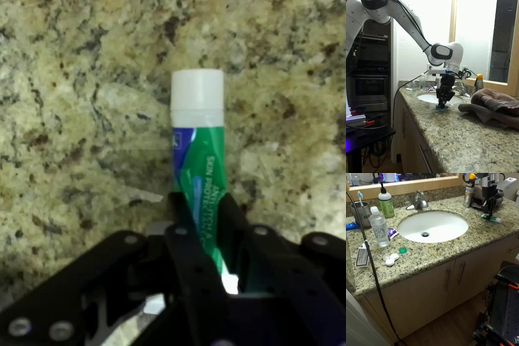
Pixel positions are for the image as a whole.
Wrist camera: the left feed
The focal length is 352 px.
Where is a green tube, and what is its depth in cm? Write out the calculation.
Location: (211, 158)
Edges: (174, 173), (225, 171)
Apparent span = √((225 - 174)² + (173 - 171)²) = 51 px
Actual span ≈ 2.3 cm
Distance from the camera = focal length · actual span / apparent span = 352 · 2.3 / 51 = 15.9 cm
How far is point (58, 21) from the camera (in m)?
0.18
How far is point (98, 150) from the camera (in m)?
0.18
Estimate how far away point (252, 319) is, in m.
0.09
